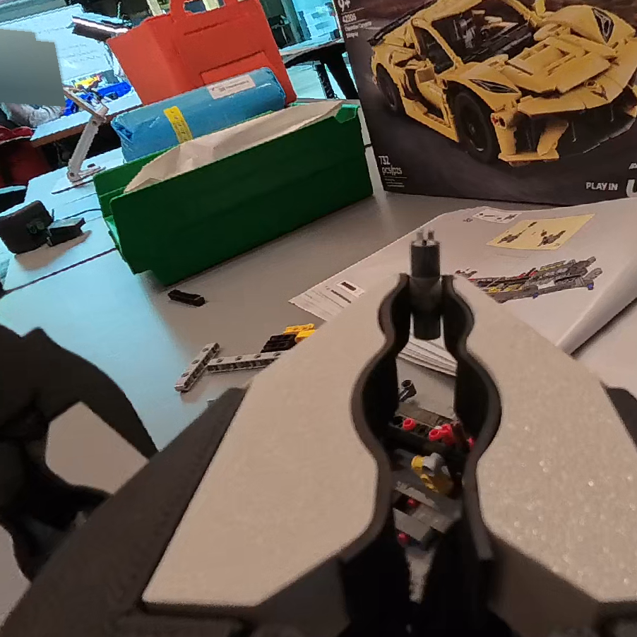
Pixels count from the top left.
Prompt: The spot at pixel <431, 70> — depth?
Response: 53.9 cm.

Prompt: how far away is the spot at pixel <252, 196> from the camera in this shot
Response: 64.1 cm.

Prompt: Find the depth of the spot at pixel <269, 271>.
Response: 59.4 cm.

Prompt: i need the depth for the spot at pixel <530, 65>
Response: 44.6 cm.

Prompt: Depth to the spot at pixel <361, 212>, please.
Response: 65.6 cm.

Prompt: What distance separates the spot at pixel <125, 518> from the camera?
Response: 7.9 cm.

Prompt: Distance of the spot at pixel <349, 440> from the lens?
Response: 8.5 cm.

